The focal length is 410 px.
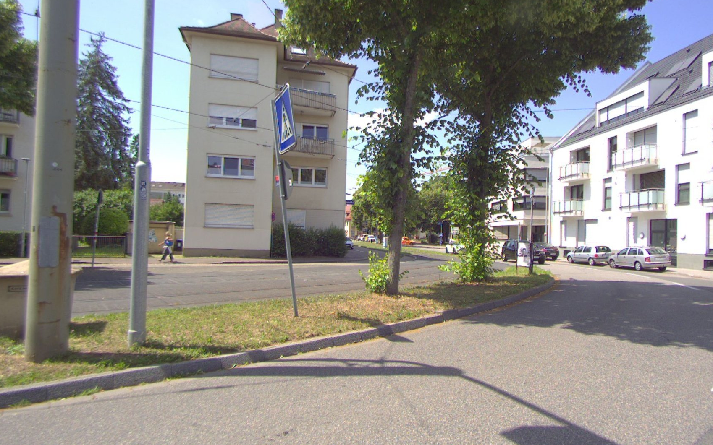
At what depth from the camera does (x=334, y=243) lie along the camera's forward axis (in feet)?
96.0

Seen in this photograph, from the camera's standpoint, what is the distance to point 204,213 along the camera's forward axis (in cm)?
2577

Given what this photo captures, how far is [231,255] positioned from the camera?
2470 centimetres

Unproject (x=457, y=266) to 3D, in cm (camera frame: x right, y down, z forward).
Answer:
(312, 133, 1277)

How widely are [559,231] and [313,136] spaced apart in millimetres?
25165

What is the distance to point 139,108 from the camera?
4545mm

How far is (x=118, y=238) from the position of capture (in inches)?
1250

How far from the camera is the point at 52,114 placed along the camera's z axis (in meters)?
4.09

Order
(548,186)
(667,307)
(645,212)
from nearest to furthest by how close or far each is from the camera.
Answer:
(667,307) < (645,212) < (548,186)

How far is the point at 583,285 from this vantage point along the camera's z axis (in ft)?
40.5

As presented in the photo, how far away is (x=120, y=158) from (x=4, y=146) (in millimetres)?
14608

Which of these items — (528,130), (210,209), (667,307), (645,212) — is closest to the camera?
(667,307)

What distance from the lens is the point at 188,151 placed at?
2555 centimetres

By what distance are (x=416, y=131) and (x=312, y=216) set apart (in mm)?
21429

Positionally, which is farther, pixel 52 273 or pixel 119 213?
pixel 119 213

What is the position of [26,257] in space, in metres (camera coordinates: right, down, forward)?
(-3.16, 0.32, 4.00)

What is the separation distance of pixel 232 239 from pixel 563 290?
20.0m

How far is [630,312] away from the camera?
790 centimetres

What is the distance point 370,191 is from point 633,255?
23277 millimetres

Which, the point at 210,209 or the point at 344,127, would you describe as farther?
the point at 210,209

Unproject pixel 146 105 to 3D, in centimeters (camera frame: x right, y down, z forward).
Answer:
(-233, -126, 463)

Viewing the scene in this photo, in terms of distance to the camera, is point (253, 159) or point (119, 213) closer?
point (253, 159)

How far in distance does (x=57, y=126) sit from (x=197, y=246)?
22.7 metres
